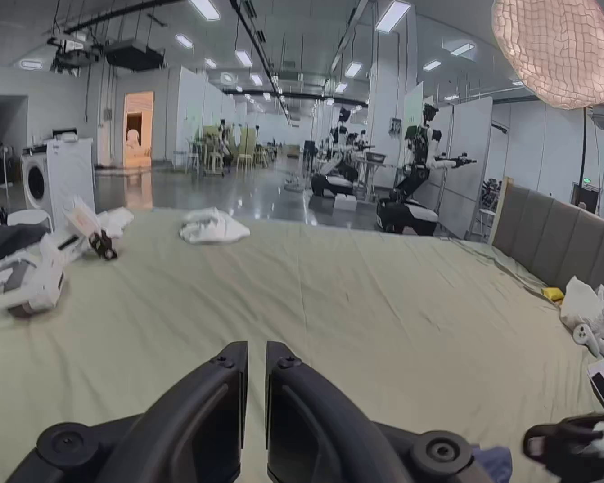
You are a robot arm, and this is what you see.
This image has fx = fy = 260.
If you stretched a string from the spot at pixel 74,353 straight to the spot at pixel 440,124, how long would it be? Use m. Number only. 4.371
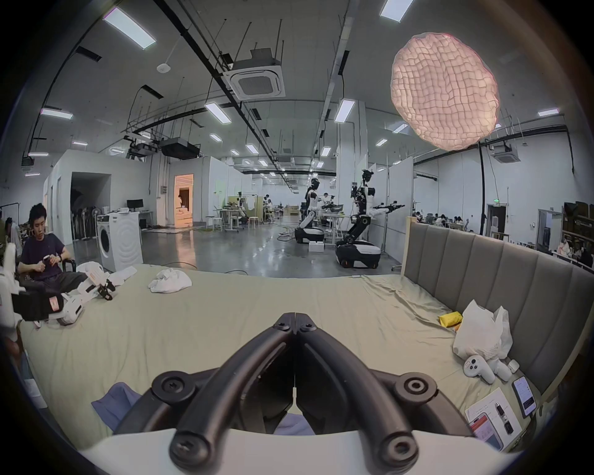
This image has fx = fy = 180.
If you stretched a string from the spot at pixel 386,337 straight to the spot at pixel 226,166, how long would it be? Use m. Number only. 7.957
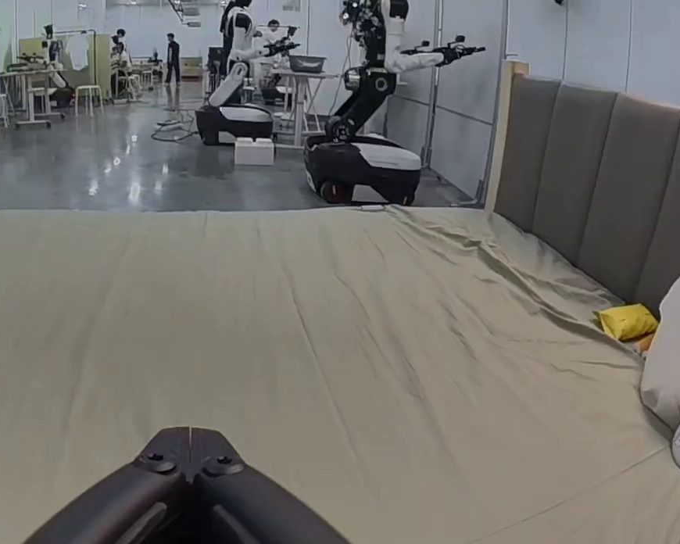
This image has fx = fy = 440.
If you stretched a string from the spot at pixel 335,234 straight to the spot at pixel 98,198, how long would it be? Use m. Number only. 2.158
